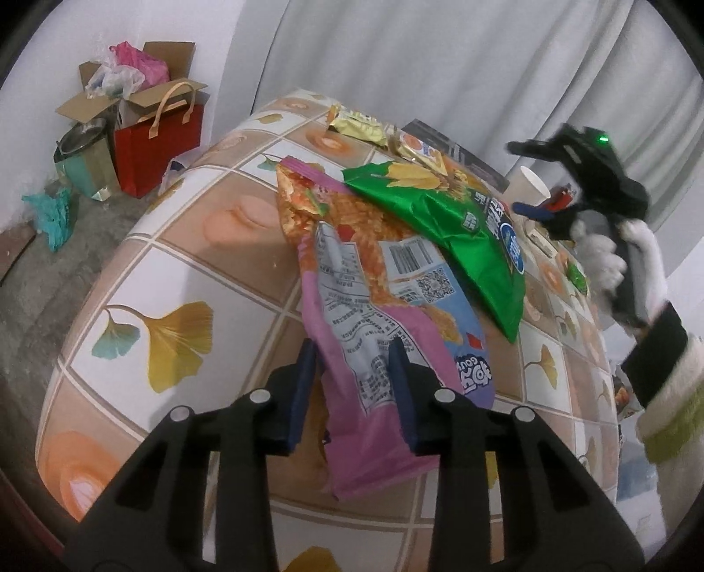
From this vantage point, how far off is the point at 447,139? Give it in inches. Approximately 32.5 inches.
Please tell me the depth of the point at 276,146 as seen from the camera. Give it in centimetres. Looks like 25.3 centimetres.
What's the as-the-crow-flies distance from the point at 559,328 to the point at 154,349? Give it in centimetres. Close to 40.6 centimetres.
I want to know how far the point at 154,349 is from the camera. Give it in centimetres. It's roughly 10.2 centimetres from the lens.
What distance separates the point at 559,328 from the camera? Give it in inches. Around 10.9 inches.
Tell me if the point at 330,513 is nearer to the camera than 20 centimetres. yes
